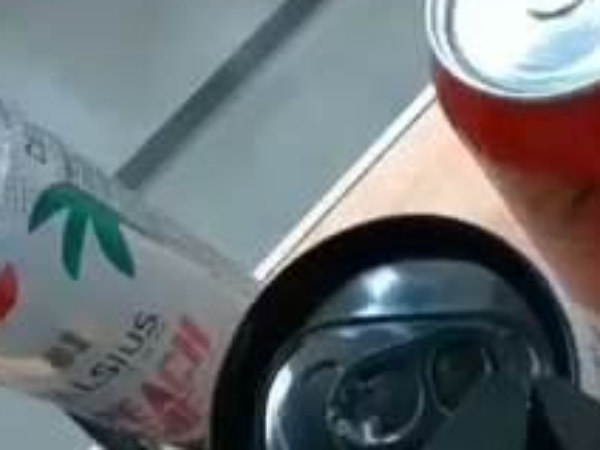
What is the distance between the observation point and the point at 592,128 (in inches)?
6.67

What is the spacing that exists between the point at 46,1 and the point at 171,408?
2019 mm

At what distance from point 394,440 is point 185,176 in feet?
5.184

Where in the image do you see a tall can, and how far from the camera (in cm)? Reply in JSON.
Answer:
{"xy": [352, 394], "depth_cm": 12.7}

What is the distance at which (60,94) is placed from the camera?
1.958m

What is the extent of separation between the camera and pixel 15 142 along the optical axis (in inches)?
7.81

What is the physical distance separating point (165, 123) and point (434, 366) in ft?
5.515

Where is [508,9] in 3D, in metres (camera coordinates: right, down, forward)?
(0.042, -0.043, 0.180)

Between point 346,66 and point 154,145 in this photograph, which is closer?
point 346,66

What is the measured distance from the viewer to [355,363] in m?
0.129

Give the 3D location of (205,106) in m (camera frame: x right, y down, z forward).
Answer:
(-0.166, -0.217, 1.737)

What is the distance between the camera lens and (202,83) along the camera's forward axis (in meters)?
1.767

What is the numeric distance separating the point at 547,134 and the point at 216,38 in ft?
5.485

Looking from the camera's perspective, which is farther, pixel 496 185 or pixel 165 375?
pixel 165 375

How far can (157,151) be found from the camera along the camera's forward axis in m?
1.750

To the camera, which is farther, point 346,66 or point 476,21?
point 346,66

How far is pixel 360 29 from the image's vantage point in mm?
1622

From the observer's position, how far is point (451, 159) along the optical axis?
32.3cm
